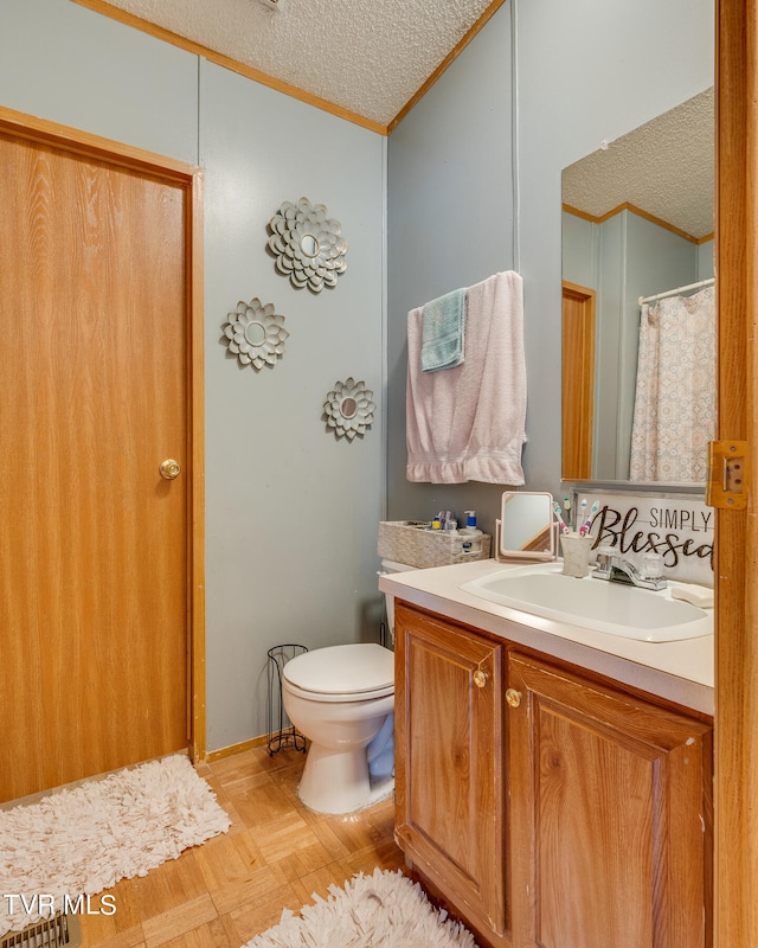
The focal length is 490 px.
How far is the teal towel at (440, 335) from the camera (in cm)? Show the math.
Opposite edges: (445, 294), (443, 370)
True size ≈ 26.0 cm
Apparent size = √((445 - 443)² + (370 - 294)²) = 76 px
Distance = focal length × true size / apparent size = 490 × 26.0 / 76 = 167.6 cm
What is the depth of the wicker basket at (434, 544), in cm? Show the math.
Opposite edges: (377, 543), (490, 548)
True size ≈ 39.0 cm
Apparent size = √((490 - 377)² + (548 - 543)²) = 113 px
Distance = focal length × true size / apparent size = 490 × 39.0 / 113 = 169.1 cm
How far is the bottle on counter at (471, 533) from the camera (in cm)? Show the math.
Opposite edges: (469, 510), (474, 554)
True size ≈ 14.2 cm
Apparent size = √((474 - 469)² + (554 - 510)²) = 44 px
Distance = focal length × true size / apparent size = 490 × 14.2 / 44 = 158.1 cm
